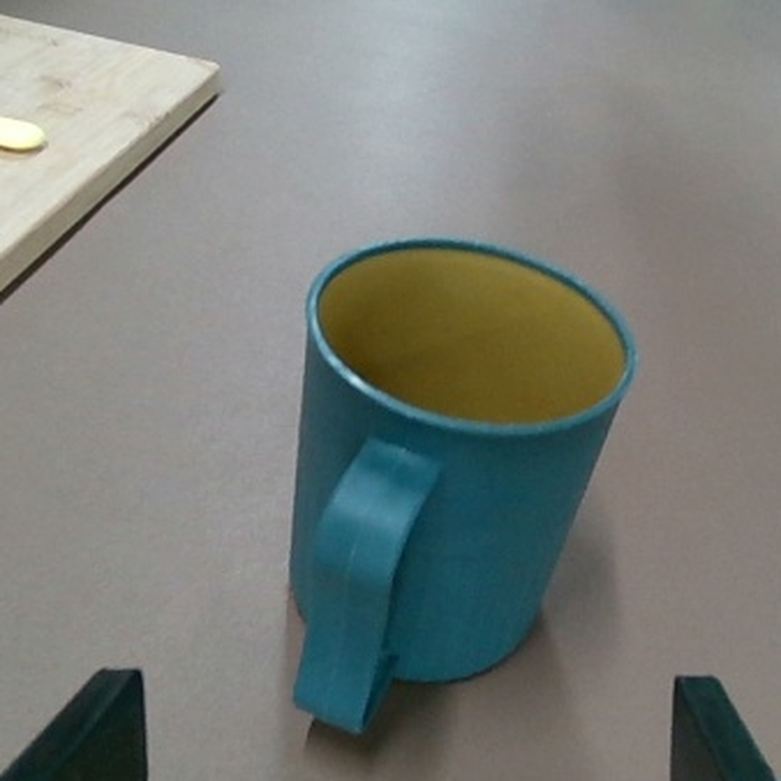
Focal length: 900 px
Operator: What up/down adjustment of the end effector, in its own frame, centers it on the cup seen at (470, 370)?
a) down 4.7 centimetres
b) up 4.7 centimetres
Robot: b
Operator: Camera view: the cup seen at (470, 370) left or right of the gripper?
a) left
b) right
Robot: b
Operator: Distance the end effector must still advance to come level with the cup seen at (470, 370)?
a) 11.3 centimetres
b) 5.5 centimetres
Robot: a
